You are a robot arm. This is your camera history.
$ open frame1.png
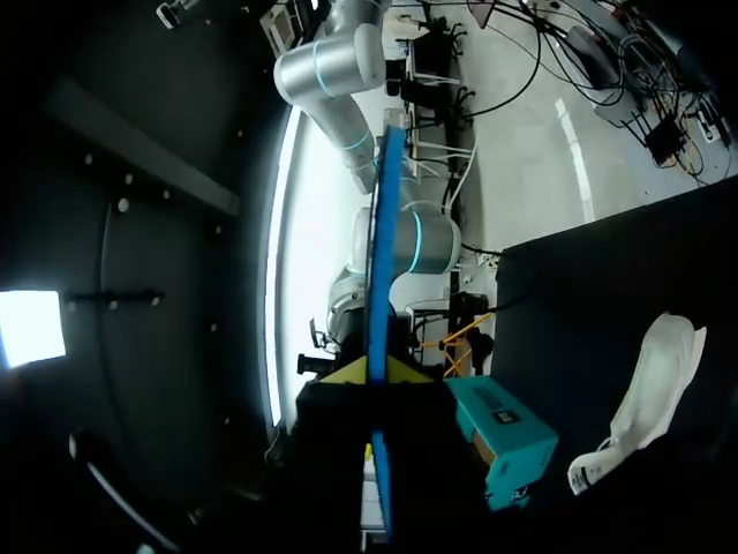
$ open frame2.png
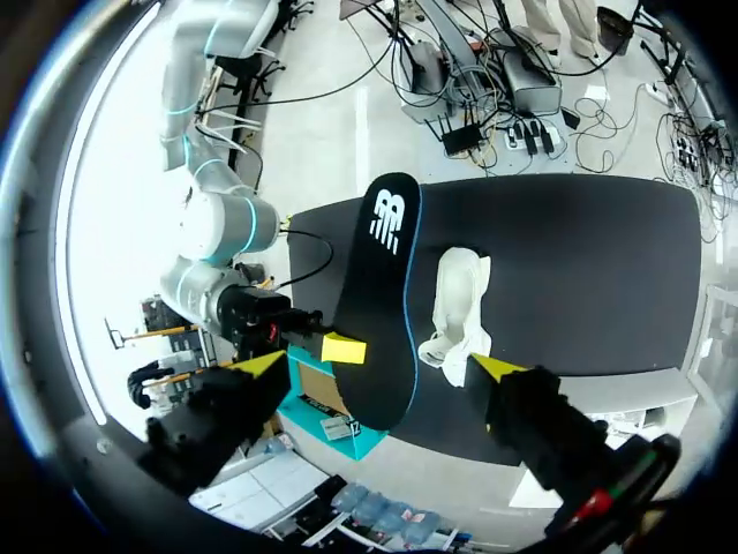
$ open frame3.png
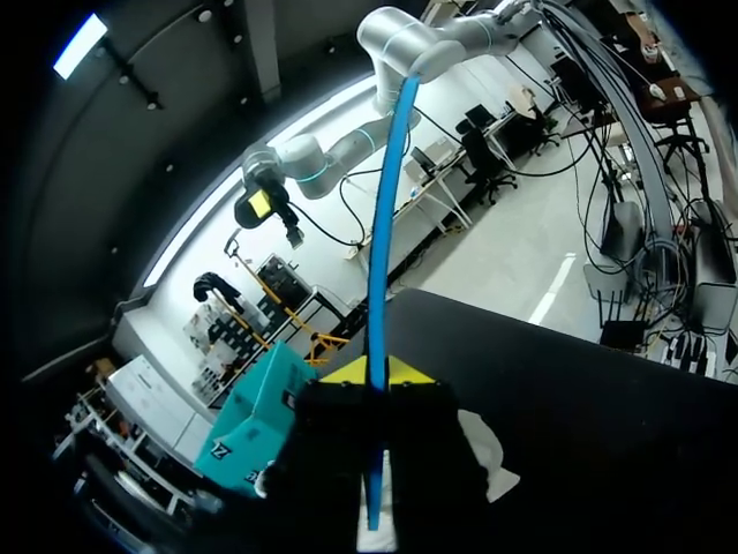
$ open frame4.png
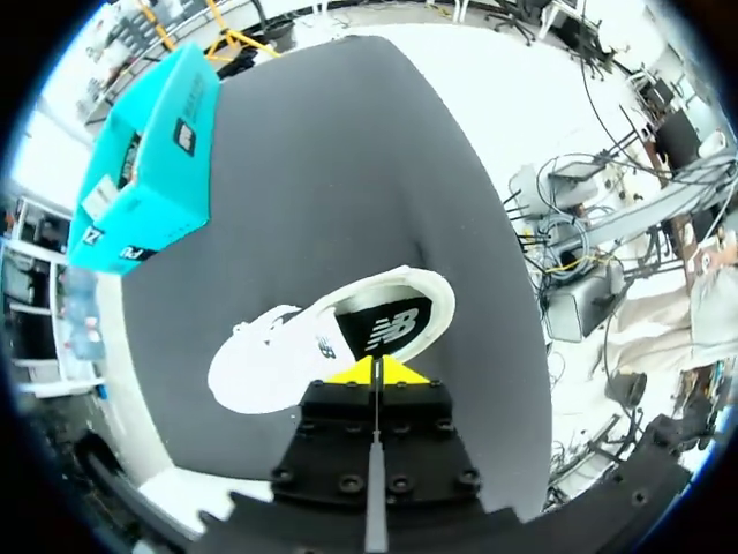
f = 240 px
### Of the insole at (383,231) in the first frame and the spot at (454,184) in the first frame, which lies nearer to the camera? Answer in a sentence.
Between the insole at (383,231) in the first frame and the spot at (454,184) in the first frame, the one closer to the camera is the insole at (383,231) in the first frame.

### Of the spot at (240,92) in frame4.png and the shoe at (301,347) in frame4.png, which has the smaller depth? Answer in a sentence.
Measured from the camera, the closer of the spot at (240,92) in frame4.png and the shoe at (301,347) in frame4.png is the shoe at (301,347) in frame4.png.

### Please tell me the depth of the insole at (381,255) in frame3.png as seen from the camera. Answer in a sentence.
Measured from the camera, the insole at (381,255) in frame3.png is 10 centimeters away.

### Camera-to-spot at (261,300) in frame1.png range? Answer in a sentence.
The z-distance from the camera to the spot at (261,300) in frame1.png is 295 centimeters.

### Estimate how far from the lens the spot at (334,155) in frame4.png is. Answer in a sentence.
Relative to the camera, the spot at (334,155) in frame4.png sits at a depth of 31 centimeters.

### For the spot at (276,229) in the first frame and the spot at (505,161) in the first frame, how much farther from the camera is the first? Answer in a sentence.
The front-to-back separation from the spot at (505,161) in the first frame back to the spot at (276,229) in the first frame is 108 centimeters.

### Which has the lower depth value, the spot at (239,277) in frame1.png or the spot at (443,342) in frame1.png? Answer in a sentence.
Between the spot at (239,277) in frame1.png and the spot at (443,342) in frame1.png, the one that comes first in depth is the spot at (443,342) in frame1.png.

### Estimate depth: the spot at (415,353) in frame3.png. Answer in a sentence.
Seen from the camera, the spot at (415,353) in frame3.png lies at a depth of 45 centimeters.

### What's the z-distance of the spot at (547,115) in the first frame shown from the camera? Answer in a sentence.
Seen from the camera, the spot at (547,115) in the first frame shown lies at a depth of 110 centimeters.

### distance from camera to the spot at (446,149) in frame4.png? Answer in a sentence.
The spot at (446,149) in frame4.png sits 31 centimeters from the camera.

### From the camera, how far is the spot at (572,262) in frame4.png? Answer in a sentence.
The spot at (572,262) in frame4.png lies at roughly 82 centimeters from the camera.

